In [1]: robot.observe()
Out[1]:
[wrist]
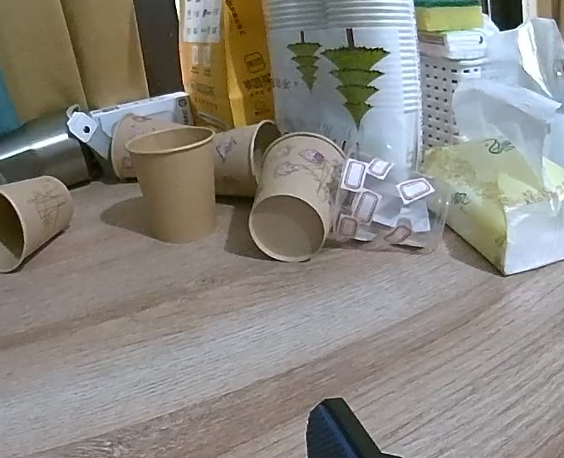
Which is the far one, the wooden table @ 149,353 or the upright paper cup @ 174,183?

the upright paper cup

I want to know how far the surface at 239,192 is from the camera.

17.7 inches

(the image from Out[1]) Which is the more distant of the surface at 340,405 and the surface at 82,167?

the surface at 82,167

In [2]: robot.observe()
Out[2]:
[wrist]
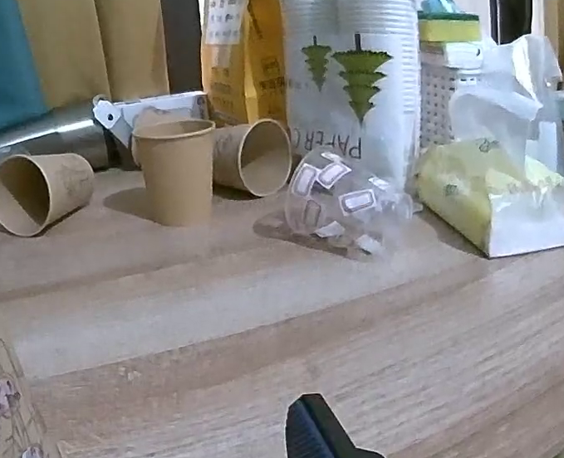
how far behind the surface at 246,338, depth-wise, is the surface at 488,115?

4.2 inches

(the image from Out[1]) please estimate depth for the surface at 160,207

15.0 inches

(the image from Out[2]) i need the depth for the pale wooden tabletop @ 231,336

10.8 inches

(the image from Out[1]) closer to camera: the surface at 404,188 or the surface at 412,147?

the surface at 404,188

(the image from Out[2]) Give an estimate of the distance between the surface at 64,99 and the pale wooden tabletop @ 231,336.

17.8 inches

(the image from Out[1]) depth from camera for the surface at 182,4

21.6 inches

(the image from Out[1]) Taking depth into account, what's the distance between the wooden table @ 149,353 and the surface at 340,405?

7.3 inches

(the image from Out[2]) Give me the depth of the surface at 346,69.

16.9 inches

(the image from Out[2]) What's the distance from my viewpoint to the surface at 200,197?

16.6 inches

